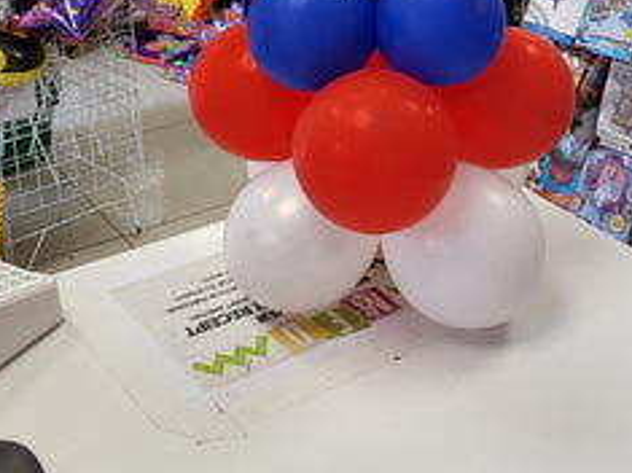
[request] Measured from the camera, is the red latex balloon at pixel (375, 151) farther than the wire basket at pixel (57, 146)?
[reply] no
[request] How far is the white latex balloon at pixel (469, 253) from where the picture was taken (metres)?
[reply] 1.21 metres
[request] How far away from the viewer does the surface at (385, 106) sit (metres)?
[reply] 1.10 metres
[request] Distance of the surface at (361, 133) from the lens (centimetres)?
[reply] 110 centimetres
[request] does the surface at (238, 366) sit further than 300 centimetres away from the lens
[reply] no
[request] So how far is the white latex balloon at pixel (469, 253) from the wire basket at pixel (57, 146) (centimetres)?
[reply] 166 centimetres
